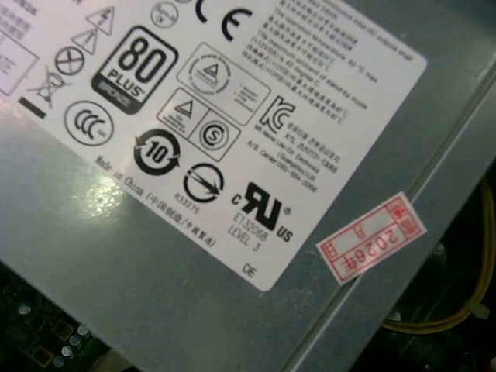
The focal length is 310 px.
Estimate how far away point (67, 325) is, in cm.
17.6
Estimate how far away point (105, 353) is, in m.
0.175
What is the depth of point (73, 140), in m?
0.045
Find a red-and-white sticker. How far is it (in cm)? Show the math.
Location: (352, 251)
Edges: (328, 265), (415, 211)
Apparent size = √((415 − 328)² + (265 − 211)²) = 102 px
Actual size ≈ 1.5 cm
Depth = focal length × actual size / apparent size = 310 × 1.5 / 102 = 4.6 cm
